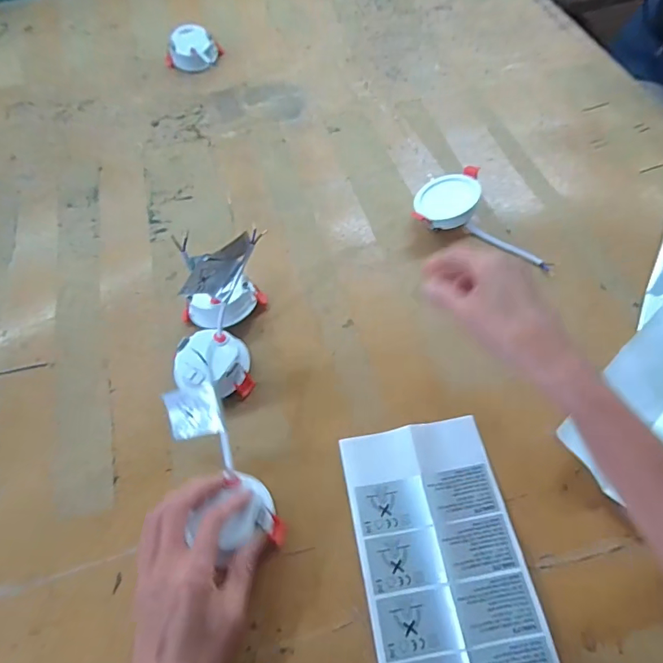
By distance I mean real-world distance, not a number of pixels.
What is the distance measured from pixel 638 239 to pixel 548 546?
35.5 cm

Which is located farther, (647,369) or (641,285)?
(641,285)

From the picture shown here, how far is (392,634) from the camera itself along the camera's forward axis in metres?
0.333

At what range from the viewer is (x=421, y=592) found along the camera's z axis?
34.7cm

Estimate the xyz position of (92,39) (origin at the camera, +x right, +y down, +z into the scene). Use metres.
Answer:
(-0.404, -0.493, 0.752)

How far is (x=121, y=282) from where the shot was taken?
0.503m

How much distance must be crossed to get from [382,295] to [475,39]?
506mm

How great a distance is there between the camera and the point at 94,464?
406mm

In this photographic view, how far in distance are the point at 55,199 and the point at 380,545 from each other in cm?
56.2

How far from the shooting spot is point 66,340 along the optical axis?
47.2 centimetres

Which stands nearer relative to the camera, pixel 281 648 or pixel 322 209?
pixel 281 648

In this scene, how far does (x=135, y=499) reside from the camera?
0.397 meters

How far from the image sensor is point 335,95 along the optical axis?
65.1 cm

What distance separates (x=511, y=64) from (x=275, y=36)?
14.79 inches

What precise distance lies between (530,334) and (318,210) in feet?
1.070

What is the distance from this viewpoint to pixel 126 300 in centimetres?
49.2

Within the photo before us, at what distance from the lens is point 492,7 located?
29.27 inches

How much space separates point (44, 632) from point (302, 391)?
28.1cm

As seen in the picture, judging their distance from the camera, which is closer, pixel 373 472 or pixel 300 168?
pixel 373 472

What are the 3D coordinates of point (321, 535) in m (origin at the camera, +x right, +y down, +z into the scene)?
(-0.009, 0.170, 0.371)

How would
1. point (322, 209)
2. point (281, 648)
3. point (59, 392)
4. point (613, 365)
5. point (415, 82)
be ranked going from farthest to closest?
1. point (415, 82)
2. point (322, 209)
3. point (59, 392)
4. point (613, 365)
5. point (281, 648)

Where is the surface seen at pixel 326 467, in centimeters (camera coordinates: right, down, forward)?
(-0.4, 12.2, 40.1)

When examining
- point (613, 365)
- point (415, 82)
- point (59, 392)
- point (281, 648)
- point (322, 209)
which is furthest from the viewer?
point (415, 82)
